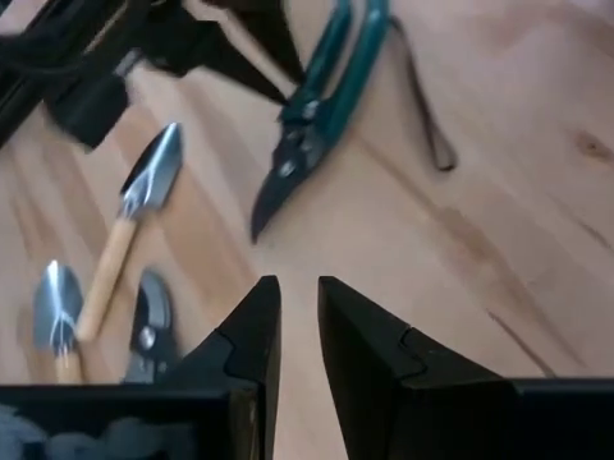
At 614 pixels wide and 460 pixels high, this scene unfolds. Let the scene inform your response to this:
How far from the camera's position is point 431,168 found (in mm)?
228

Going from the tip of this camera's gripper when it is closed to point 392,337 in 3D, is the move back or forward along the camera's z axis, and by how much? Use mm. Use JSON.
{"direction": "back", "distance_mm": 37}

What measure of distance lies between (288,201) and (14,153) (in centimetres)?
32.2

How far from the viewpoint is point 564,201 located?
20.1 cm

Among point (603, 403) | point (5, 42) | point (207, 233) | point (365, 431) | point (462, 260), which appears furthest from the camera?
point (5, 42)

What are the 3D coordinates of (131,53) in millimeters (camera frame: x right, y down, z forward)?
(-76, -76, 172)

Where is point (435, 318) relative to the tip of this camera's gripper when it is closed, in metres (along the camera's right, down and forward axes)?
(0.062, 0.025, 0.100)

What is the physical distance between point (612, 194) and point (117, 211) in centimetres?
30.7

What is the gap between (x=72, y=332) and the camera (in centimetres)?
29.4

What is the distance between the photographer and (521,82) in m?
0.220

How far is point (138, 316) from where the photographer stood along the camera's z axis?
0.881ft

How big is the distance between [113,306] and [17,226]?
0.524 ft

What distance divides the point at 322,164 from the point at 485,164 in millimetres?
87

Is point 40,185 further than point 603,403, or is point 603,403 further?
point 40,185

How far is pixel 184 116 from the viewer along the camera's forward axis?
1.017 feet

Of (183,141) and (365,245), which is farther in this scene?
(183,141)

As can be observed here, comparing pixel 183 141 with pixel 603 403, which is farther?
pixel 183 141

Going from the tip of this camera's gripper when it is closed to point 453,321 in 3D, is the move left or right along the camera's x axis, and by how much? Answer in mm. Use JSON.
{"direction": "right", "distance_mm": 70}

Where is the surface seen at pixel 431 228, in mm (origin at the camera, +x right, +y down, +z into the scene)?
(63, -1, 221)

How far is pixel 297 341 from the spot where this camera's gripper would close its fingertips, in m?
0.132

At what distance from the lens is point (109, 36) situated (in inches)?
6.60

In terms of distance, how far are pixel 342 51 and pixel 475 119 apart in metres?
0.092

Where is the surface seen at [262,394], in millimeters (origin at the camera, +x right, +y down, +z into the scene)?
(-7, 25, 62)

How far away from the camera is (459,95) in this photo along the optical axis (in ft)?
0.757

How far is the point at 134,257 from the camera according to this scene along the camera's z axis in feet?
0.974

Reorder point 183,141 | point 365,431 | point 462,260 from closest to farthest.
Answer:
point 365,431, point 462,260, point 183,141

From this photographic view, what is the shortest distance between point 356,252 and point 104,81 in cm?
14.9
